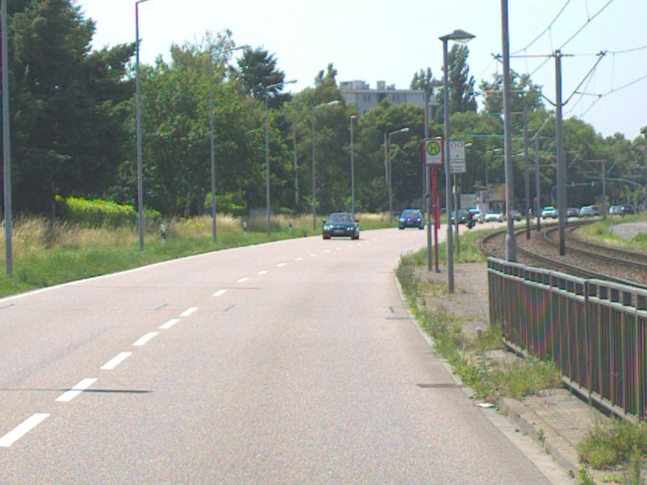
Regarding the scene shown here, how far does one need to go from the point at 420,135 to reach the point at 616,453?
59.3m

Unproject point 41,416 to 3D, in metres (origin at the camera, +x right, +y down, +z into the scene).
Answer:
(-1.96, 1.21, 18.55)

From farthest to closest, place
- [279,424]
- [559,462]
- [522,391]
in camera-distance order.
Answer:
[522,391]
[279,424]
[559,462]

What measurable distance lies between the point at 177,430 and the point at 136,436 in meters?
0.64

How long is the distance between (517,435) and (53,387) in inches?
222

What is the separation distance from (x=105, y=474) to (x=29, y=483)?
59 centimetres

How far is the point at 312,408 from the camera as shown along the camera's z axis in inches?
780

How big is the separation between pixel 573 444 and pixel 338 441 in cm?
154

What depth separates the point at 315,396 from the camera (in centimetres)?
2117

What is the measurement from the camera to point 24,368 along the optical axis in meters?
24.3

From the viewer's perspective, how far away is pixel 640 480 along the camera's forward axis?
14.1 m

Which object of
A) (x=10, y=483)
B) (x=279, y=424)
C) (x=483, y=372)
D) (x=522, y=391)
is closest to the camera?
(x=10, y=483)

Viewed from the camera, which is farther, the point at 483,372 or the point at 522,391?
the point at 483,372

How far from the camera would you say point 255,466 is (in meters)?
15.4

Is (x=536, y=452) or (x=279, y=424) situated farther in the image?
(x=279, y=424)

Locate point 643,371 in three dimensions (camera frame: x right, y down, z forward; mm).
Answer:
(2121, 853, 17708)

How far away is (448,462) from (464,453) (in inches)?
21.1

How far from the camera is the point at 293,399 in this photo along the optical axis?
67.6 feet

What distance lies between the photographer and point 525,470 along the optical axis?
15.3 m

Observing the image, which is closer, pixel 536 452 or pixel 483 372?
pixel 536 452

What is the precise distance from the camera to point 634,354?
1796cm

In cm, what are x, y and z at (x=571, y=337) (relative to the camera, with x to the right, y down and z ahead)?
(213, 81, 2298)

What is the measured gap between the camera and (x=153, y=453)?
1611 centimetres
